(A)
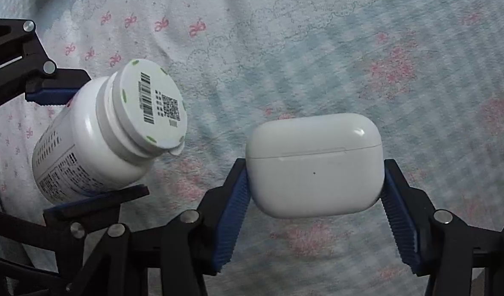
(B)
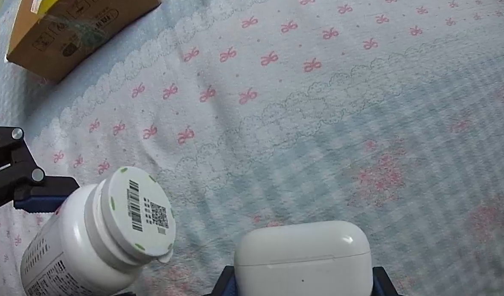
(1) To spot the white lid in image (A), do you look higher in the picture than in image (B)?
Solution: yes
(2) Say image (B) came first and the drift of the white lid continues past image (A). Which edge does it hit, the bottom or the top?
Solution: the top
